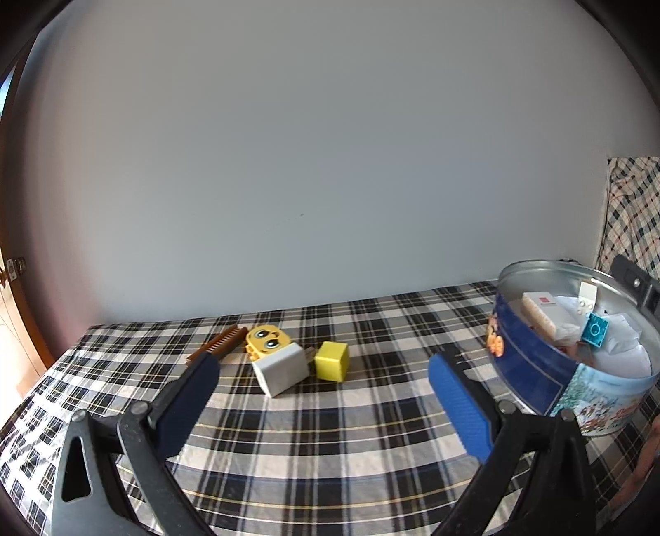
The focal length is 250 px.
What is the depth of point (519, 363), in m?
0.157
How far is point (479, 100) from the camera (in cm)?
27.7
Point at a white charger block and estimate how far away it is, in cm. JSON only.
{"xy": [280, 370], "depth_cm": 21.5}
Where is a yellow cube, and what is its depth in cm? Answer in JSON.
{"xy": [332, 360], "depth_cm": 22.0}
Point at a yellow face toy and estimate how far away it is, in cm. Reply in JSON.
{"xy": [266, 341], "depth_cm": 25.5}
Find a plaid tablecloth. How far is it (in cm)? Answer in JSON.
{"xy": [331, 454], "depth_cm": 15.6}
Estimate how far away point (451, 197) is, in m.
0.342
